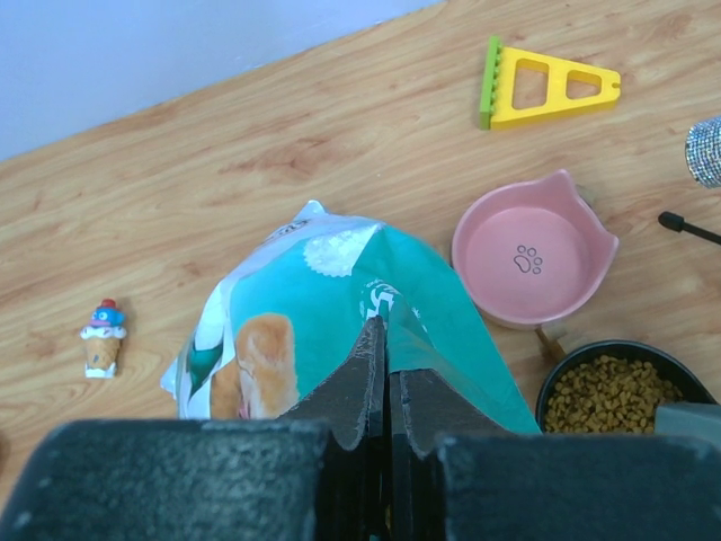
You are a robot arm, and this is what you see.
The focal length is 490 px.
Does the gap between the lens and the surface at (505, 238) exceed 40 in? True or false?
False.
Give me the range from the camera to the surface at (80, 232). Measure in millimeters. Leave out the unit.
589
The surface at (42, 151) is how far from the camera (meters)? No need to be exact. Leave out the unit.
0.65
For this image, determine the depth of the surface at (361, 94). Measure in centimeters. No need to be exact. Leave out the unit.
56
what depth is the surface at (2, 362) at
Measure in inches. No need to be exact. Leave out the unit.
22
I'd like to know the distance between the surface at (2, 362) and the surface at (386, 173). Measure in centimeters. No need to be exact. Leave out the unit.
47
